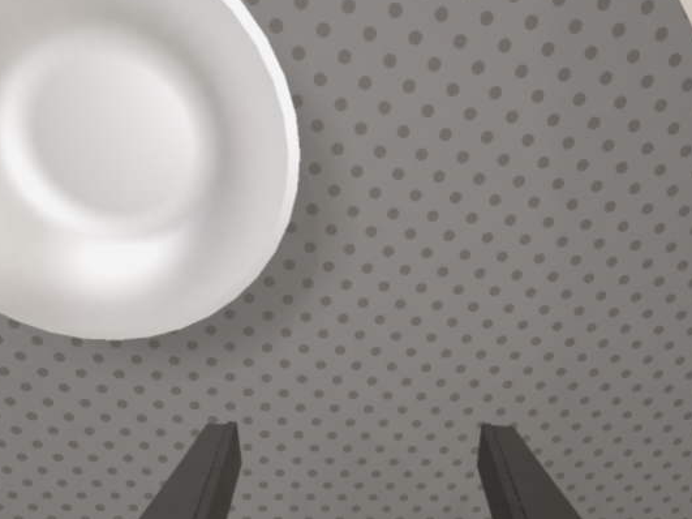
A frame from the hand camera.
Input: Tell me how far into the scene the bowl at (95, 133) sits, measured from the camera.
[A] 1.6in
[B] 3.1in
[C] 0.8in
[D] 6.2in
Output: D
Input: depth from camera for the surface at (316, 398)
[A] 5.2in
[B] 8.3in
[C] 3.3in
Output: B
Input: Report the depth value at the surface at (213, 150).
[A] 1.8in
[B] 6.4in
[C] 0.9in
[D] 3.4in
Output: B
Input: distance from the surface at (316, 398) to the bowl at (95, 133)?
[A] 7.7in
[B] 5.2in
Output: B
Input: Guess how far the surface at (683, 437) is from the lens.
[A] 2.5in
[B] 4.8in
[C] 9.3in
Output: C
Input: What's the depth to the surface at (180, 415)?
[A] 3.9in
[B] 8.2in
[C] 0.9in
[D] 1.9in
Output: B
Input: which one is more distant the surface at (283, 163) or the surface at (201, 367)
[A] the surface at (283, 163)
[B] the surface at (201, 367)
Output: B
